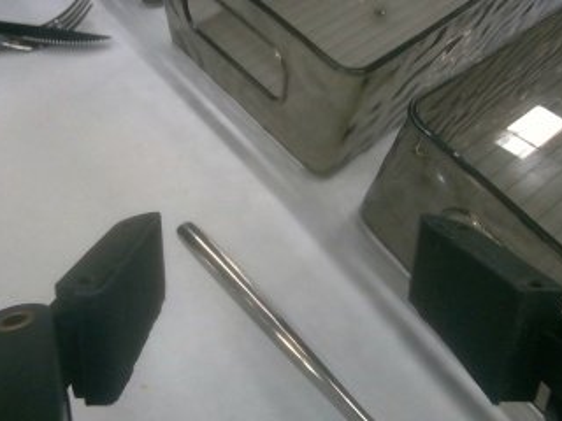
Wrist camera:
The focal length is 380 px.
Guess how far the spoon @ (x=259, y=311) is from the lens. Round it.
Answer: 18 cm
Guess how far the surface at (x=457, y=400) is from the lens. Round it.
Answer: 17 cm
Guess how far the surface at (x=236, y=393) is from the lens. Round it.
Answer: 16 cm
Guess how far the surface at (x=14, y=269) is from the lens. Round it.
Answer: 18 cm
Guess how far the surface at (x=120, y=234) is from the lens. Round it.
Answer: 8 cm
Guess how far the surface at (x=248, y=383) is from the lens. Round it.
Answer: 16 cm
